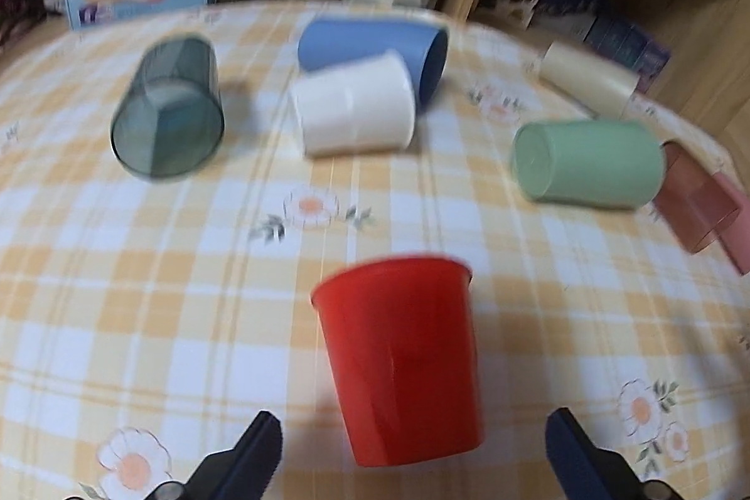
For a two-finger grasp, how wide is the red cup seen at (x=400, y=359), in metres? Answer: 0.053 metres
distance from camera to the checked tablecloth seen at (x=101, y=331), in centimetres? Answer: 14.5 centimetres
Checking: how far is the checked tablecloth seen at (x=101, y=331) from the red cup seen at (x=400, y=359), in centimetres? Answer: 15.1 centimetres
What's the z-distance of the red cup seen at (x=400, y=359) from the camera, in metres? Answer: 0.124 metres
